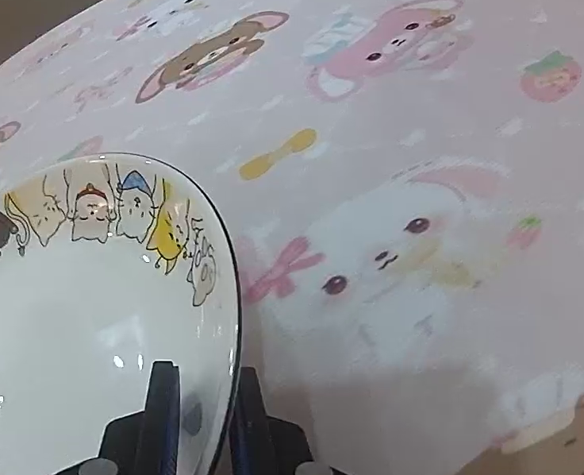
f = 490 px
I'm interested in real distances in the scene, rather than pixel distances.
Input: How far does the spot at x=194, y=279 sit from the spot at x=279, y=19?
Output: 0.182 m
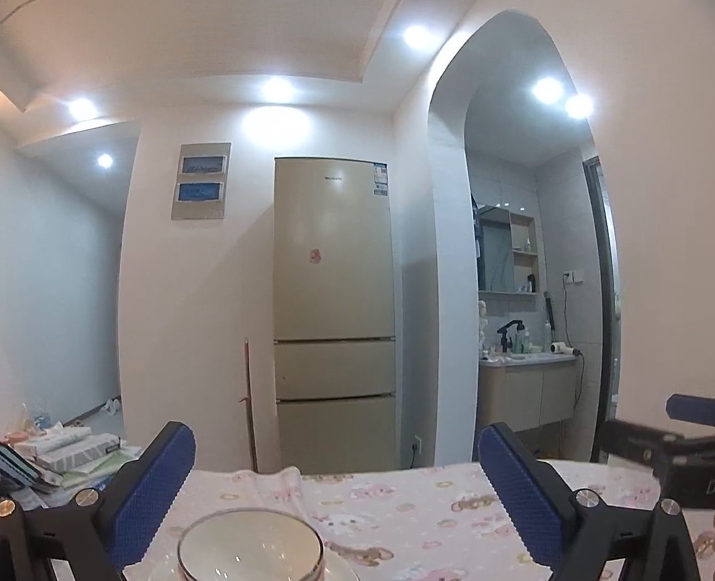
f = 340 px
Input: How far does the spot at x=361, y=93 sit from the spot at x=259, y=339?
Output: 1.616 m
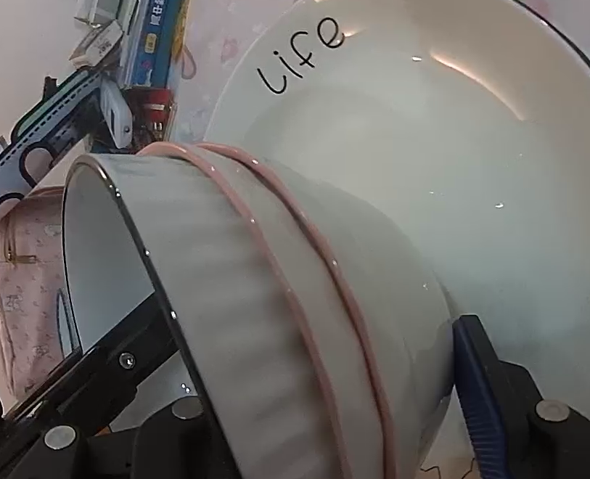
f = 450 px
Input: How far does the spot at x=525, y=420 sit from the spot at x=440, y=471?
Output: 0.077 m
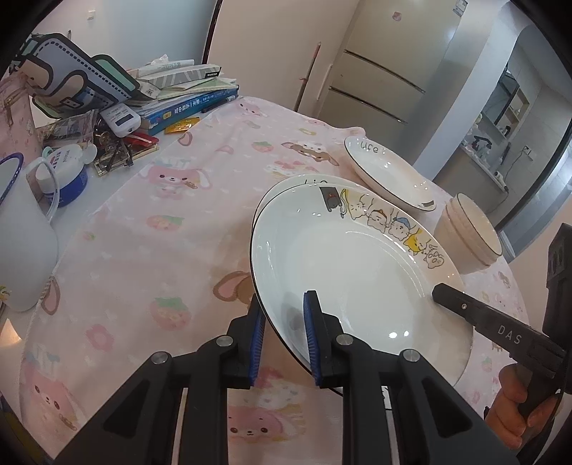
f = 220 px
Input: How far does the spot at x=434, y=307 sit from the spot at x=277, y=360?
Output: 0.155 m
